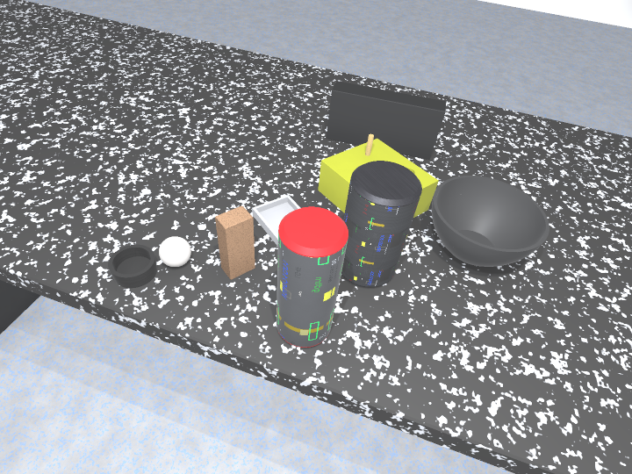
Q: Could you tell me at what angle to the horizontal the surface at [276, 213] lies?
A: 0°
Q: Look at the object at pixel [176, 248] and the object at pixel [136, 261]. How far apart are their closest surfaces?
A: 4mm
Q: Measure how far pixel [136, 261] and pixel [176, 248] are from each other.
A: 53mm
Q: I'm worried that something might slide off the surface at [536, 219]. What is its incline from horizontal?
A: 80°
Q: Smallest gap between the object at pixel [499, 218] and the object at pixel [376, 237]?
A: 40mm
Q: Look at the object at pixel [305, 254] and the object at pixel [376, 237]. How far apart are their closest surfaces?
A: 46mm
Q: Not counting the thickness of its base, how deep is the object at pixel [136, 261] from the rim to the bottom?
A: 14mm
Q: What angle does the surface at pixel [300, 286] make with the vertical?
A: 0°
